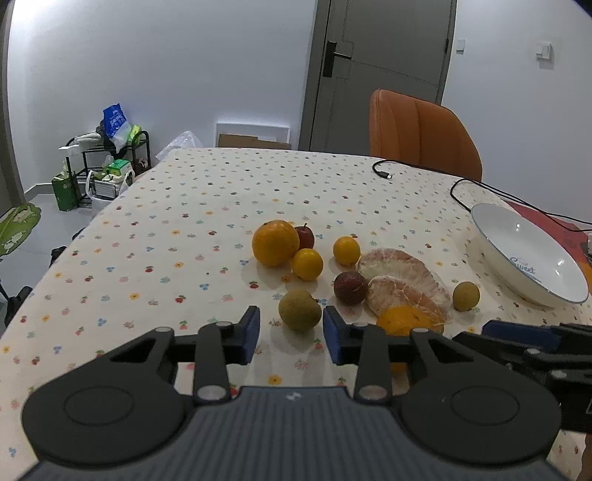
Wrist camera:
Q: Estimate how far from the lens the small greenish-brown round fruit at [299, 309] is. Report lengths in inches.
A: roughly 6.7 in
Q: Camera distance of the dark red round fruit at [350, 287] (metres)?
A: roughly 0.194 m
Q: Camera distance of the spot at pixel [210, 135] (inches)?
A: roughly 62.3 in
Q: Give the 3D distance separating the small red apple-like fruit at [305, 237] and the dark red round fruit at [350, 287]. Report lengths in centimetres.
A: roughly 6.8 cm
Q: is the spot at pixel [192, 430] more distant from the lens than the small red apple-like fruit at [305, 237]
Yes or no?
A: no
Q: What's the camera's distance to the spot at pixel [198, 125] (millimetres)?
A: roughly 1538 mm
